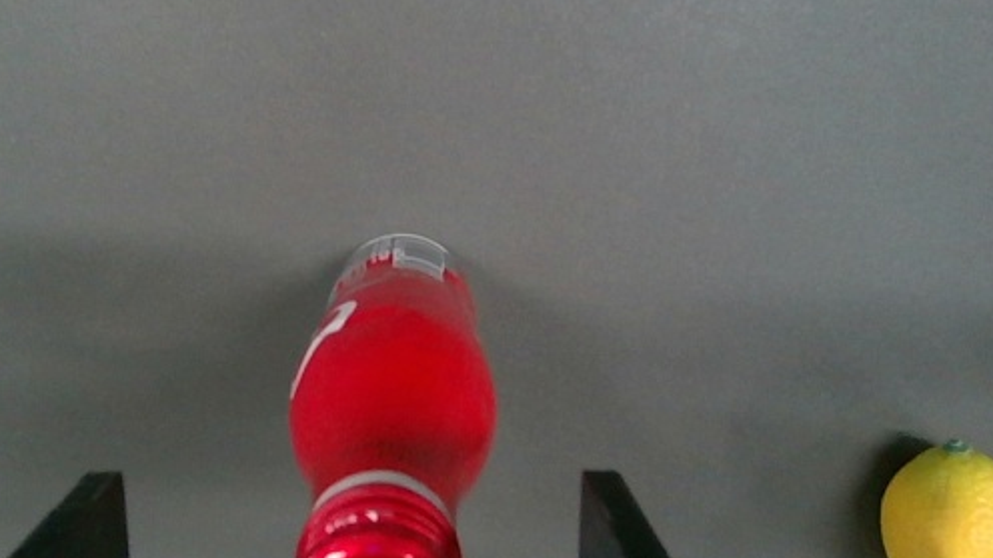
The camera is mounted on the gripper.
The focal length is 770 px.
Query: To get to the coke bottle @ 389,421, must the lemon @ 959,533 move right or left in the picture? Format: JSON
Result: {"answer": "left"}
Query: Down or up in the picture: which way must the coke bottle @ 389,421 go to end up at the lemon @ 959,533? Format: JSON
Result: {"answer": "down"}
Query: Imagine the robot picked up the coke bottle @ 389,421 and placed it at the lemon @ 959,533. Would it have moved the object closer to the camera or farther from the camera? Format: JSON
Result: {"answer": "farther"}
